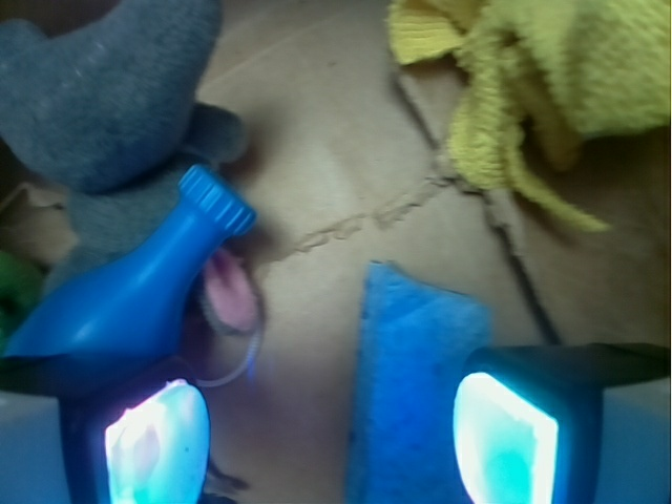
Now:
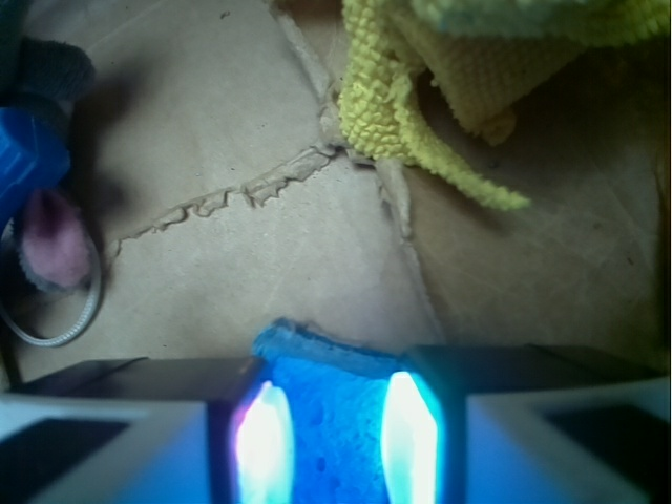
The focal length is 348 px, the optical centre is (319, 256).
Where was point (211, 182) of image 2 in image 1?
[344, 209]
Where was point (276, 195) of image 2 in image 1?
[401, 219]
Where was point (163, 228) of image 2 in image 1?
[306, 250]
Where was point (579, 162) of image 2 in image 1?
[620, 181]
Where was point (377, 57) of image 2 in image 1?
[499, 114]
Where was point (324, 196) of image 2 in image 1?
[439, 218]
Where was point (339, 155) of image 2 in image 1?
[449, 185]
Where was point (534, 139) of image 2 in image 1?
[589, 165]
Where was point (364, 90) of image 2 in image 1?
[488, 139]
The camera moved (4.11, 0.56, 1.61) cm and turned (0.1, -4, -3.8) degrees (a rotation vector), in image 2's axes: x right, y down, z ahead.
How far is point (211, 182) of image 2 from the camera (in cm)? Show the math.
Same point in image 1: (344, 209)
Lens distortion: small
Corrected for the turn = (344, 209) rotated by (-0.1, 4, 3.8) degrees = (372, 212)
Disparity in x = 372 - 211 = 161 px
Pixels from centre = 372 - 319 = 53 px
Depth = (focal length * move right - pixels from centre * move ahead) / disparity = (348 * 4.11 - 53 * 1.61) / 161 = (1430.28 - 85.33) / 161 = 1344.95 / 161 = 8.4 cm
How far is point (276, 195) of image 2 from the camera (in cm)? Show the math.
Same point in image 1: (401, 219)
Lens distortion: small
Corrected for the turn = (401, 219) rotated by (-0.1, 4, 3.8) degrees = (429, 225)
Disparity in x = 429 - 276 = 153 px
Pixels from centre = 429 - 319 = 110 px
Depth = (focal length * move right - pixels from centre * move ahead) / disparity = (348 * 4.11 - 110 * 1.61) / 153 = (1430.28 - 177.1) / 153 = 1253.18 / 153 = 8.2 cm
